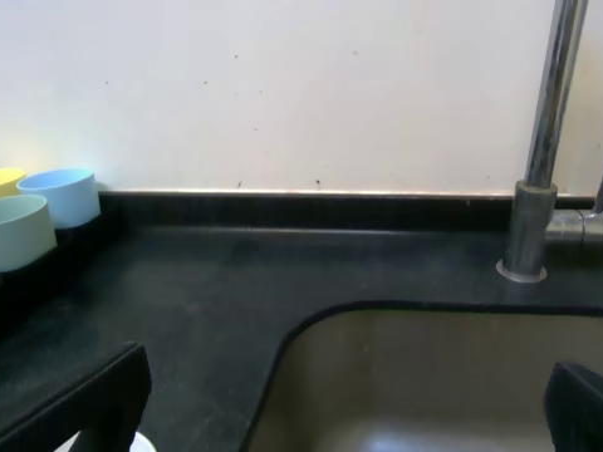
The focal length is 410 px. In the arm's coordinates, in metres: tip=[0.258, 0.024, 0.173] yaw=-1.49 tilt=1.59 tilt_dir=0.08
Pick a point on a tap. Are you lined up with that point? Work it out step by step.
Tap: pixel (540, 224)
Spot straight below the gripper: below the image
Error right in the image ~ 0.166 m
Error up in the image ~ 0.270 m
Image right, in the arm's axes = (cos(yaw), sin(yaw)) = (cos(-1.49), sin(-1.49)) = (0.081, -0.997)
Image up, in the arm's axes = (-sin(yaw), cos(yaw)) = (0.997, 0.081)
Move = error right * image right + error up * image up = 0.166 * (0.081, -0.997) + 0.270 * (0.997, 0.081) = (0.283, -0.144) m
Target = tip + move = (0.258, 0.024) + (0.283, -0.144) = (0.541, -0.120) m
Distance to move = sqrt(0.283**2 + (-0.144)**2) = 0.318 m
Lined up (within 0.02 m)? 0.318 >= 0.02, so no
